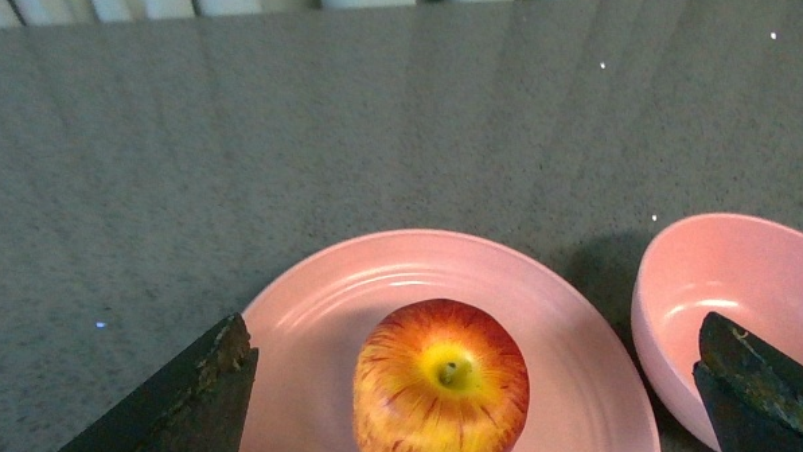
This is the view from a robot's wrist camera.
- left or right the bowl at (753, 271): right
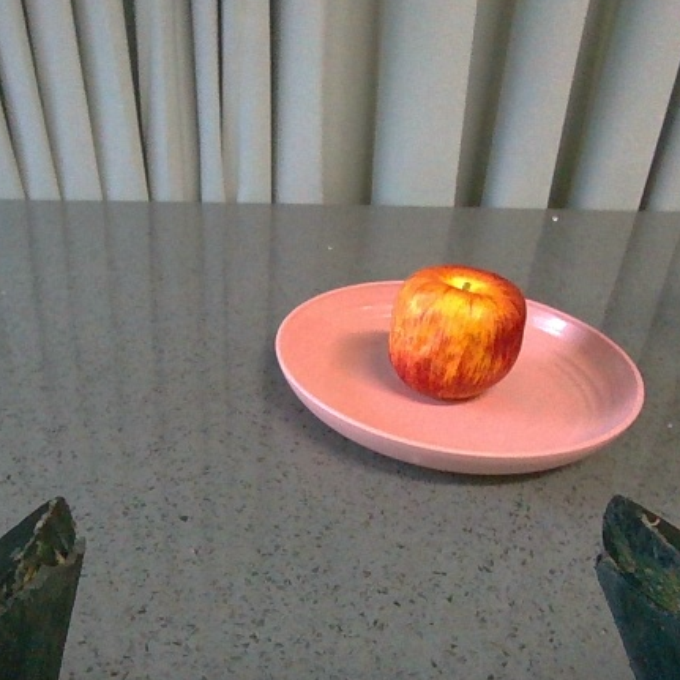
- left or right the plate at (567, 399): right
